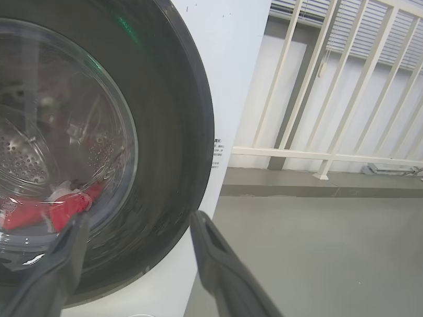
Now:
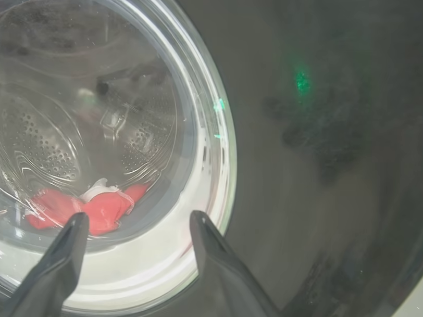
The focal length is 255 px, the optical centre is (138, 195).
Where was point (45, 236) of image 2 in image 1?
[16, 235]
